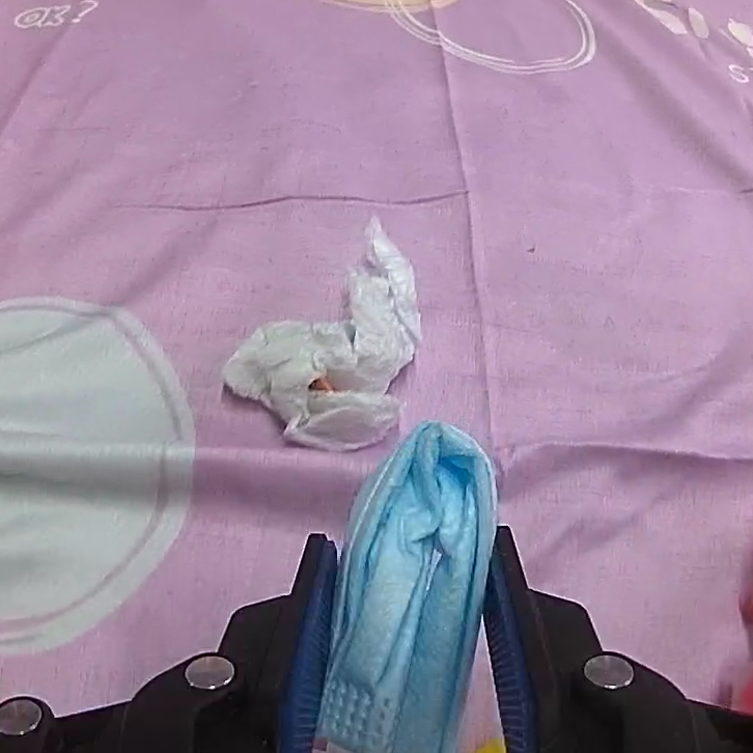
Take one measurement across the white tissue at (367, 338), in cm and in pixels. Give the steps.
Actual size ≈ 6.3 cm
Opposite edges: (284, 419), (415, 293)
Size in the image = √((415 - 284)² + (419 - 293)²) = 182 px
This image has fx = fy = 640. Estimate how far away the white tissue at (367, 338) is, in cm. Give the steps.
Distance = focal length × actual size / size in the image = 640 × 6.3 / 182 = 22.2 cm
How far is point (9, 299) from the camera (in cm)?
22.1
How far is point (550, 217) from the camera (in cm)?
29.1
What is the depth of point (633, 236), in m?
0.296
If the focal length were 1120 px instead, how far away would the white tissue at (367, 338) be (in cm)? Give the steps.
Distance = focal length × actual size / size in the image = 1120 × 6.3 / 182 = 38.8 cm
